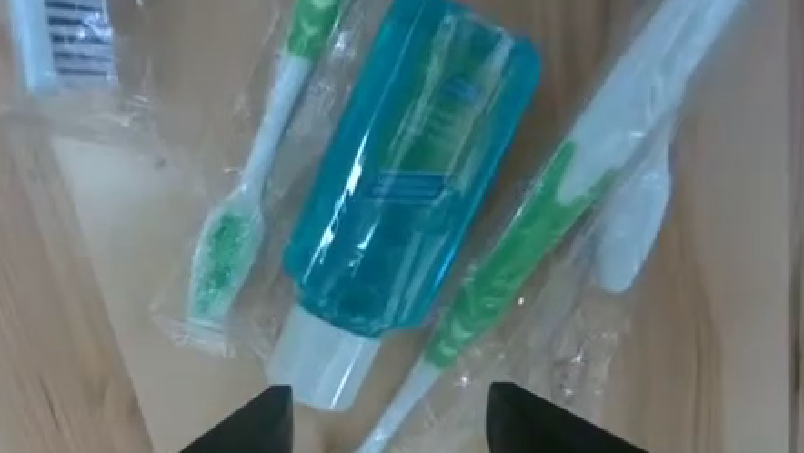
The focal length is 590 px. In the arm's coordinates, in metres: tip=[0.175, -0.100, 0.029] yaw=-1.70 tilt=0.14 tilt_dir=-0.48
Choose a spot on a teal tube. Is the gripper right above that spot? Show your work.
Teal tube: at (406, 186)
Spot straight below the gripper: (378, 349)
Error right in the image ≈ 0.005 m
Error up in the image ≈ 0.039 m
Image right, in the arm's axes = (cos(yaw), sin(yaw)) = (cos(-1.70), sin(-1.70)) = (-0.129, -0.992)
Image up, in the arm's axes = (-sin(yaw), cos(yaw)) = (0.992, -0.129)
Move = error right × image right + error up × image up = 0.005 × (-0.129, -0.992) + 0.039 × (0.992, -0.129) = (0.038, -0.010) m
Target = tip + move = (0.175, -0.100) + (0.038, -0.010) = (0.213, -0.110) m
Distance to move = √(0.038² + (-0.010)²) = 0.039 m
Lined up (within 0.02 m)? 0.039 ≥ 0.02, so no
